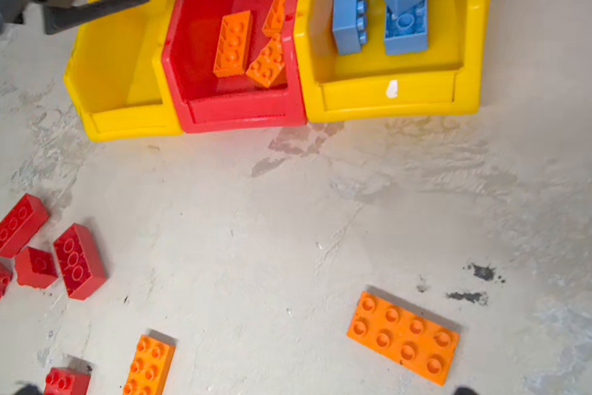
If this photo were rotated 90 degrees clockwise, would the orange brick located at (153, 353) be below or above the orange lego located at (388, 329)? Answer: Above
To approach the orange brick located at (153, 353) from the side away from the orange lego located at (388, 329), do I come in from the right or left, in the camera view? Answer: Left
